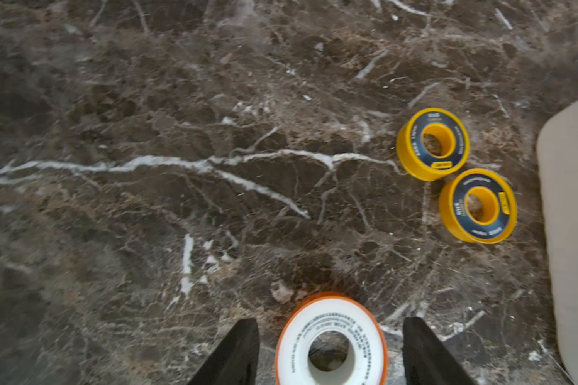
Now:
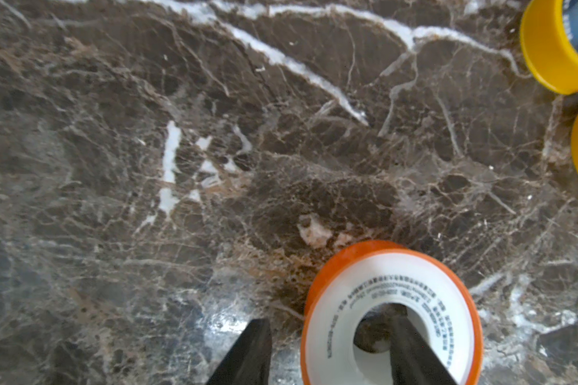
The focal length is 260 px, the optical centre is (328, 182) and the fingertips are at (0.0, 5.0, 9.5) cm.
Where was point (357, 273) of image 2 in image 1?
[306, 315]
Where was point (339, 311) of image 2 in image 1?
[297, 341]
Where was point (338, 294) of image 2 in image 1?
[295, 330]
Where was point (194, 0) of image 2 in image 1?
[198, 159]
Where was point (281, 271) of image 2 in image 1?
[262, 322]
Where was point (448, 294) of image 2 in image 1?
[363, 320]
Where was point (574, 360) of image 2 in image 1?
[467, 357]
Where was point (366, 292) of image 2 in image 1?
[313, 326]
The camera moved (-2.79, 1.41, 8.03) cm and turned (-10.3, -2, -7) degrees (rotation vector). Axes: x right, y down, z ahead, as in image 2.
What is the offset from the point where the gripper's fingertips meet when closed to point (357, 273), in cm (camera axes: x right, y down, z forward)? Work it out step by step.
In image 1: (306, 315)
Lens distortion: small
Without the rotation = (306, 315) rotated by (10.3, 2, 7) degrees = (304, 257)
Shift in x = 304 − 357 = -53 px
Pixels from centre = 304 − 328 = -24 px
Depth = (focal length × move right − pixels from centre × move ahead) ÷ shift = (260 × (-2.79) − (-24) × 8.03) ÷ (-53) = (-725.4 − (-192.72)) ÷ (-53) = -532.68 ÷ (-53) = 10.1 cm
Right of the camera ≈ 1.1 cm
Down from the camera ≈ 3.3 cm
Offset = (right, down, depth) − fingertips = (1.1, 3.3, 10.1) − (0.0, 5.0, 9.5) = (1.1, -1.7, 0.6) cm
Would the fingertips close on that exact spot? maybe
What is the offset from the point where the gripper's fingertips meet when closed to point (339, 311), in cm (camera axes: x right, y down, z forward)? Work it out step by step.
In image 1: (297, 341)
Lens distortion: small
Without the rotation = (297, 341) rotated by (10.3, 2, 7) degrees = (294, 278)
Shift in x = 294 − 339 = -45 px
Pixels from centre = 294 − 328 = -34 px
Depth = (focal length × move right − pixels from centre × move ahead) ÷ shift = (260 × (-2.79) − (-34) × 8.03) ÷ (-45) = (-725.4 − (-273.02)) ÷ (-45) = -452.38 ÷ (-45) = 10.1 cm
Right of the camera ≈ 0.4 cm
Down from the camera ≈ 4.6 cm
Offset = (right, down, depth) − fingertips = (0.4, 4.6, 10.1) − (0.0, 5.0, 9.5) = (0.4, -0.4, 0.6) cm
Would the fingertips close on that exact spot? maybe
